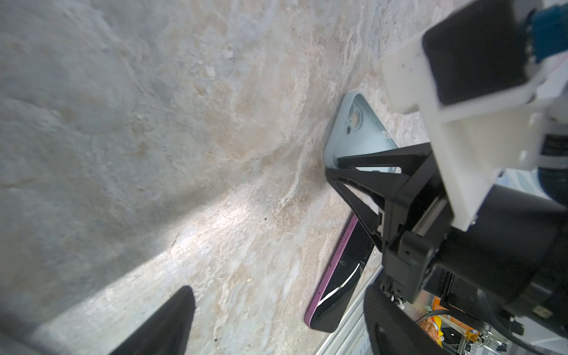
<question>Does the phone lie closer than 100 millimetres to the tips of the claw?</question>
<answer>no</answer>
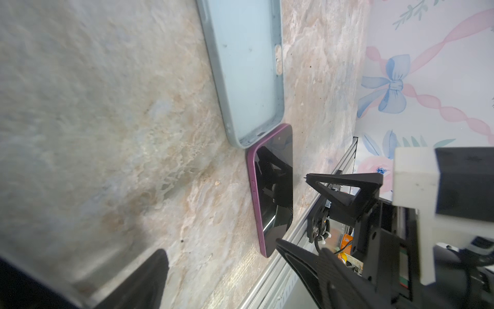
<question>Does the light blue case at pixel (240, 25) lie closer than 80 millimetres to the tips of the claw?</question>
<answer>no</answer>
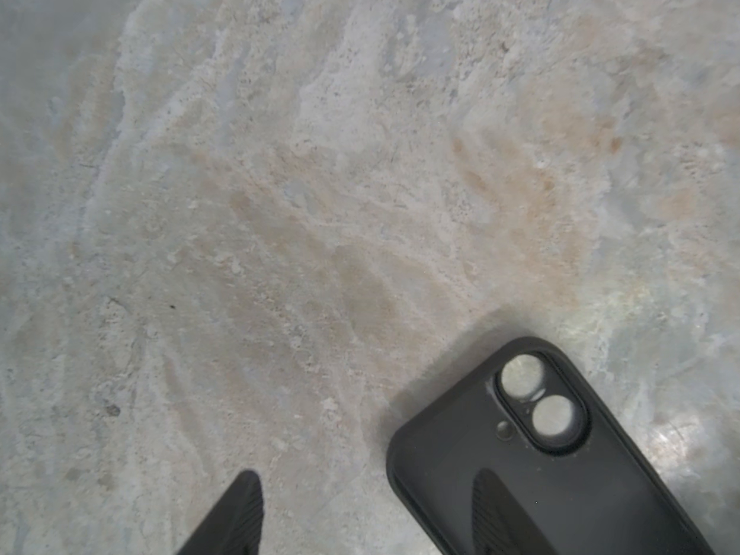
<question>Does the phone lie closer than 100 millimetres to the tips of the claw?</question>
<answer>yes</answer>
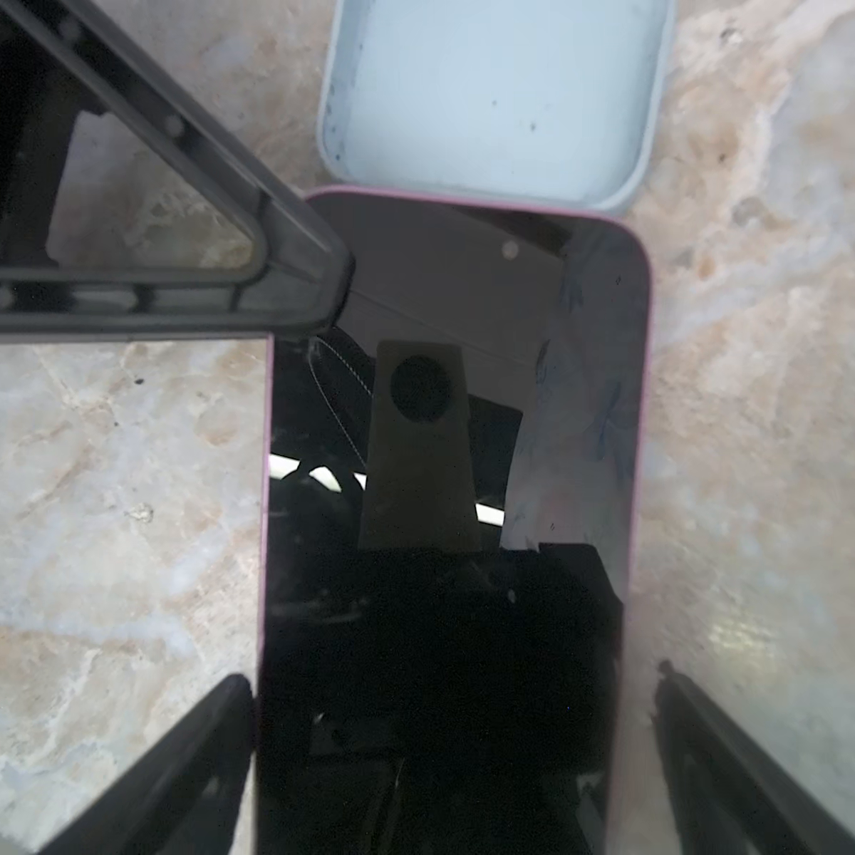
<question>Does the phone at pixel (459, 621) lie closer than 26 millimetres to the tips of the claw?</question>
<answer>yes</answer>
